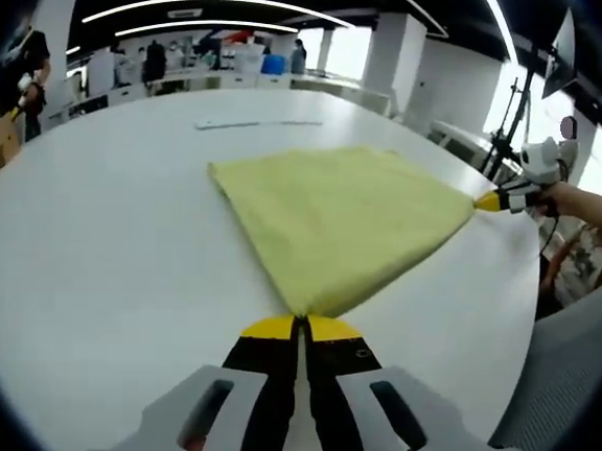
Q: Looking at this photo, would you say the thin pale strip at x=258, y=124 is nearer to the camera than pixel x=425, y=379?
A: no
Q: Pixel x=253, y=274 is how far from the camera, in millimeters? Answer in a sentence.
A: Looking through the camera, pixel x=253, y=274 is about 152mm away.
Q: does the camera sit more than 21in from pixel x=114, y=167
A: no
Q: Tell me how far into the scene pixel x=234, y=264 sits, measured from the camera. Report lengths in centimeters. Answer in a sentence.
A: The distance between the lens and pixel x=234, y=264 is 15.6cm.
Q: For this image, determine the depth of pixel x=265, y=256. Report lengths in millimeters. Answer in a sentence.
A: In camera coordinates, pixel x=265, y=256 has a depth of 162mm.
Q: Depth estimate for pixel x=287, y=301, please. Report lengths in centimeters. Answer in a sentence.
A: The distance from the camera to pixel x=287, y=301 is 13.4cm.
